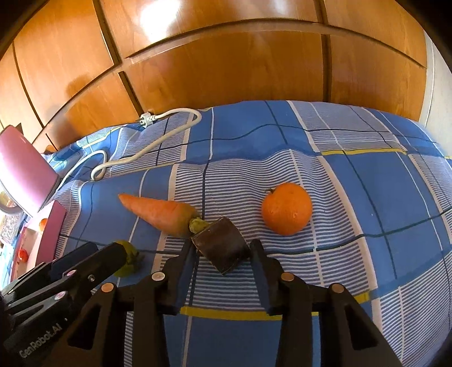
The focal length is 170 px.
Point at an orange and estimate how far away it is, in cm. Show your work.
Position in the image: (286, 209)
Endpoints: (268, 228), (306, 190)
Apparent size = √((306 − 268)² + (228 − 190)²) = 54 px
True size ≈ 3.8 cm
Depth = focal length × true size ÷ apparent size = 170 × 3.8 ÷ 54 = 12.0 cm
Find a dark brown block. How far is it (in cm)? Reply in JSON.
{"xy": [221, 247], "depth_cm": 10.4}
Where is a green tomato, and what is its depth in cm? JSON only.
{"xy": [128, 258], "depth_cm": 12.2}
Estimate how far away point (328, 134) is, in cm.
19.2
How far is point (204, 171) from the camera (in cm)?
18.4
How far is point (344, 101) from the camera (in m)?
0.260
